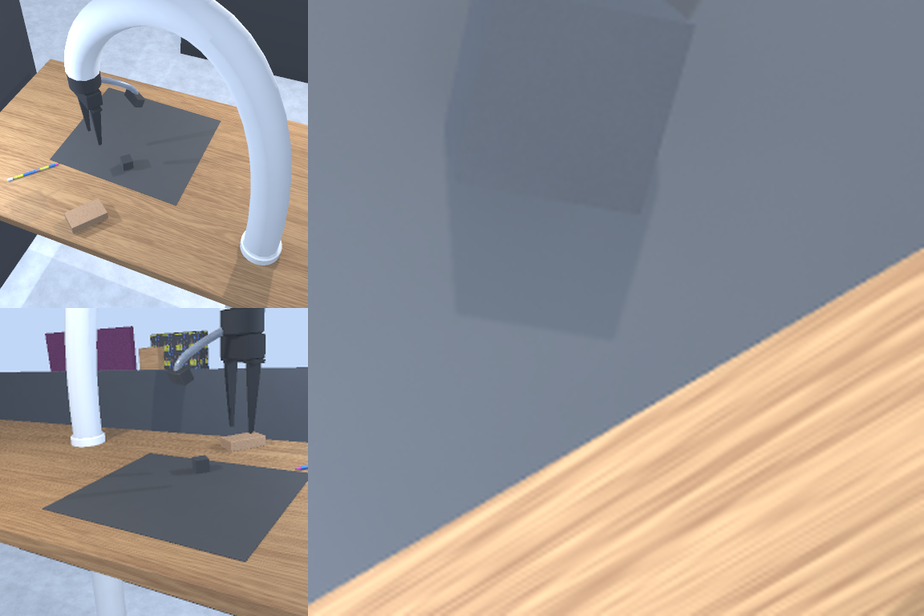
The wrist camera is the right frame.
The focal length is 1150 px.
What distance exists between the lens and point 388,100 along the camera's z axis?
0.590 feet

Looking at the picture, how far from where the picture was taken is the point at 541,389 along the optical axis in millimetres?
207

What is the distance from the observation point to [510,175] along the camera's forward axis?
16.1 centimetres

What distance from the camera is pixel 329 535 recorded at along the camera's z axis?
21.2cm
